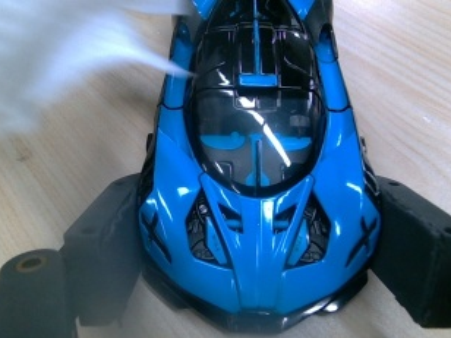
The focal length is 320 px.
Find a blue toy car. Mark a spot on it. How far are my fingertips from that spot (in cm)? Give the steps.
Where the fingertips would meet: at (248, 193), depth ≈ 11.2 cm
Blue toy car: at (259, 220), depth ≈ 8.2 cm
Forward = object depth − fingertip depth = 8.2 − 11.2 = -3.0 cm
Right of the fingertips ≈ 0.1 cm
Down from the fingertips ≈ 0.5 cm
Total distance = √(forward² + right² + down²) = √((-3.0)² + 0.1² + 0.5²) = 3.0 cm
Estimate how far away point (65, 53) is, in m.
0.15
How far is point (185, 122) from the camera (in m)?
0.09
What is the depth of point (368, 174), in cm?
7.8
